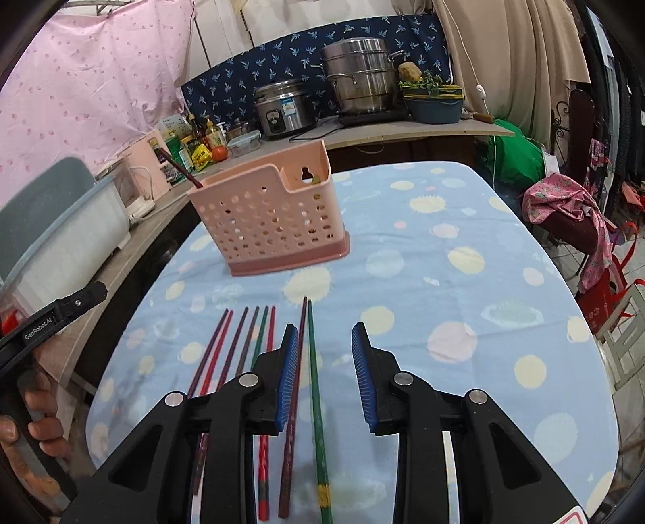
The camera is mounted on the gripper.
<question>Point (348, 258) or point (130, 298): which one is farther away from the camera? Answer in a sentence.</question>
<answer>My answer is point (130, 298).</answer>
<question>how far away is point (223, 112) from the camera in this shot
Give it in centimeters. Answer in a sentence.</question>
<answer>It's about 112.6 cm away.</answer>
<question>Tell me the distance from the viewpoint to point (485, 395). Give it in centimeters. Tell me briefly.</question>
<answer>About 6.2 cm from the camera.</answer>
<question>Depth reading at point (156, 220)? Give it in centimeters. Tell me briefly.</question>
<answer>53.4 cm or so.</answer>
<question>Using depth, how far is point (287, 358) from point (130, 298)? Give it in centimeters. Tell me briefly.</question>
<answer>Looks like 86.3 cm.</answer>
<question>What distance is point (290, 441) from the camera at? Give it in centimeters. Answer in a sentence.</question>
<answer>The camera is 17.5 cm from point (290, 441).</answer>
